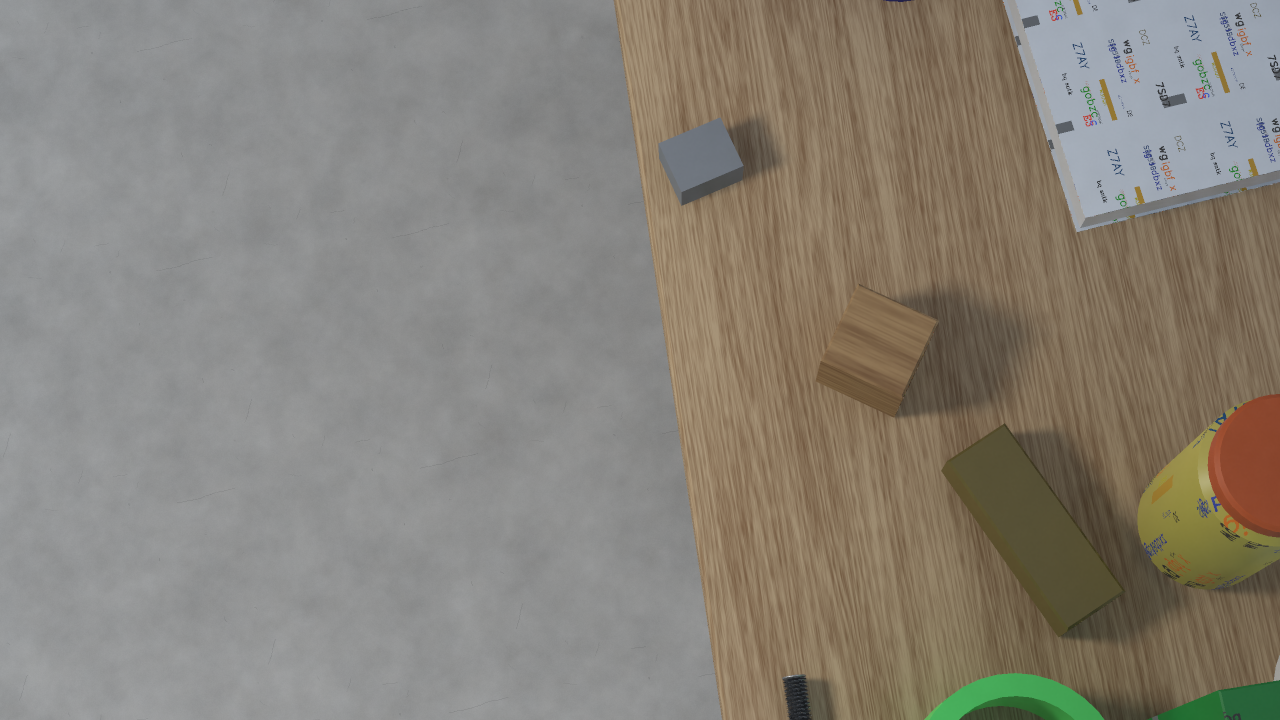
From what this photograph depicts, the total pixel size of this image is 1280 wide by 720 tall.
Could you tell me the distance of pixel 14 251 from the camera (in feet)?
6.623

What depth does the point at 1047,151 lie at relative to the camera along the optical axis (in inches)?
42.81

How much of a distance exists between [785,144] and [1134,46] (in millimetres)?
183

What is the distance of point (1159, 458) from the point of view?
41.18 inches

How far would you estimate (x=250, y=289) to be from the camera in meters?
2.005

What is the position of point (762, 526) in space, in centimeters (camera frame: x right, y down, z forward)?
(6.0, 8.2, 104.1)

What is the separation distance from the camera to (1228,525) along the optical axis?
35.62 inches

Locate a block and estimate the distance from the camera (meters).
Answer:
[1032, 530], 1.012 meters

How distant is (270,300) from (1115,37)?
110.2 centimetres

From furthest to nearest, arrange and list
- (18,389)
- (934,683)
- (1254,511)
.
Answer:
(18,389)
(934,683)
(1254,511)

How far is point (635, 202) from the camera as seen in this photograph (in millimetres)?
2020

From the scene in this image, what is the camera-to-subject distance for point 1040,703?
0.980 meters

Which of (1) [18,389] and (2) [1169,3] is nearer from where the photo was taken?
(2) [1169,3]

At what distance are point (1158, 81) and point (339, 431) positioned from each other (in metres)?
1.068

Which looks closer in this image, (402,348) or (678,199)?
(678,199)

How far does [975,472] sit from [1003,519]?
0.086 feet

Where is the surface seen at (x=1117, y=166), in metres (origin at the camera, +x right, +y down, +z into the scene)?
(0.238, -0.097, 1.060)

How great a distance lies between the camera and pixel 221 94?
2.055 meters
